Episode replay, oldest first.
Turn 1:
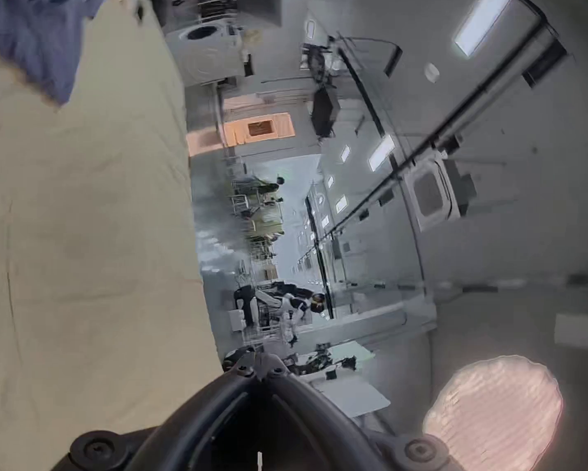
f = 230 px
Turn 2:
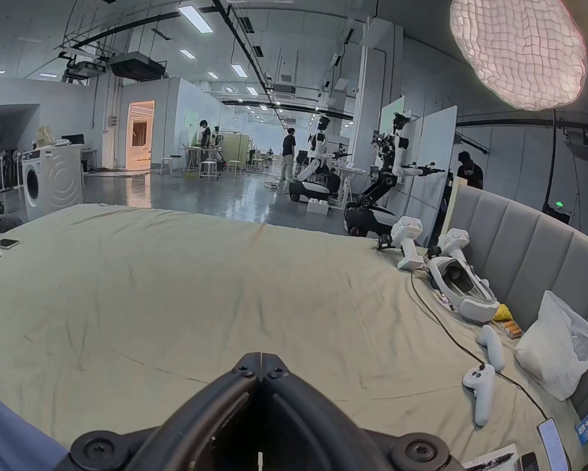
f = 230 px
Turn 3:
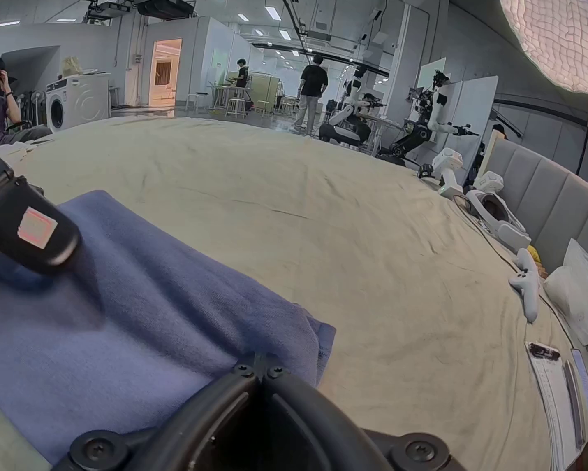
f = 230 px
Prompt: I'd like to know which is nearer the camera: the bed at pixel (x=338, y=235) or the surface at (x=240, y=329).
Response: The surface at (x=240, y=329)

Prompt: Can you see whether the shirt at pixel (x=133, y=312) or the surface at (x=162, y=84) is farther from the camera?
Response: The surface at (x=162, y=84)

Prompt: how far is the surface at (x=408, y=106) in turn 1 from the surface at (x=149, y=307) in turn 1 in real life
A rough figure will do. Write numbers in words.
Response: Twenty feet

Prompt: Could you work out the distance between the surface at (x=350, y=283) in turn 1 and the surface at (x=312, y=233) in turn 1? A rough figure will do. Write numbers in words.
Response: Seven feet

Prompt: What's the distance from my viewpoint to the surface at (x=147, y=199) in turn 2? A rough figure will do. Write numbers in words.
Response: Ten feet

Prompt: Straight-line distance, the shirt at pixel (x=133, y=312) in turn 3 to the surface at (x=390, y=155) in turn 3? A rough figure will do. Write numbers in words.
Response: Nine feet

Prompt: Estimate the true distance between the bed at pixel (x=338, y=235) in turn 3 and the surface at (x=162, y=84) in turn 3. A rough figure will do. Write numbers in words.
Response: Twenty-seven feet

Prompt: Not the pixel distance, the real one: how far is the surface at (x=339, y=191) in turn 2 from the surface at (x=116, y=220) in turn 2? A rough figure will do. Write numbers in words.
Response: Fourteen feet

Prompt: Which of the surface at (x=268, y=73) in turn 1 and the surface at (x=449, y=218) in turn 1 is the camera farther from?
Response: The surface at (x=268, y=73) in turn 1

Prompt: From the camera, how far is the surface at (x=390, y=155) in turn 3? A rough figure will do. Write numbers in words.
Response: Eight feet

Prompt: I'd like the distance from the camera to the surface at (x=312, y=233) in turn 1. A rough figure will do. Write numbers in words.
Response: Twenty-six feet

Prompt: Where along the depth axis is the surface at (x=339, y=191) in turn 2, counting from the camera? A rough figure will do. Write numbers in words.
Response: Fifteen feet

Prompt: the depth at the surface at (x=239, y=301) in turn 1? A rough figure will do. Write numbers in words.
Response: Twelve feet

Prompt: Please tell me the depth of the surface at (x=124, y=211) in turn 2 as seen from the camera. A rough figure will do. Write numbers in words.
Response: Three feet

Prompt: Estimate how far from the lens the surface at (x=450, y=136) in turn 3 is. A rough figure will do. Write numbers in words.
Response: Nine feet

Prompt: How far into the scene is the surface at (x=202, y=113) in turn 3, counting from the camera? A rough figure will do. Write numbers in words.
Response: Sixteen feet

